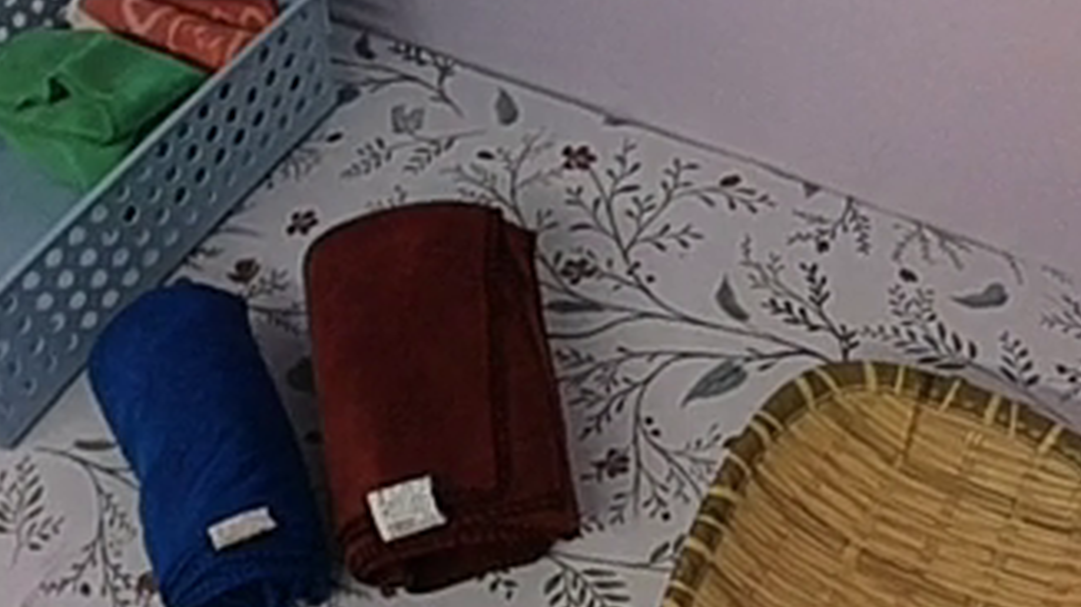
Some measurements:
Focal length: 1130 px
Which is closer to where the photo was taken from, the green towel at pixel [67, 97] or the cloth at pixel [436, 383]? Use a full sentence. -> Comparing the green towel at pixel [67, 97] with the cloth at pixel [436, 383], the nearer to the camera is the cloth.
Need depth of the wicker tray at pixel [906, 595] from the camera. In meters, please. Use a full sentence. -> In camera coordinates, the wicker tray at pixel [906, 595] has a depth of 0.415 m.
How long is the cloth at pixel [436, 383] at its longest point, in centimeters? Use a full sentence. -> In real life, the cloth at pixel [436, 383] is about 15.4 cm long.
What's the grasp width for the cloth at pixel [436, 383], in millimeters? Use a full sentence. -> The physical width of the cloth at pixel [436, 383] comes out to 93 mm.
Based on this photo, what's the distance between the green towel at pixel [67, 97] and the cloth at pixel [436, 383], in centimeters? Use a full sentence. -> In the real scene, the green towel at pixel [67, 97] and the cloth at pixel [436, 383] are separated by 27.5 cm, point to point.
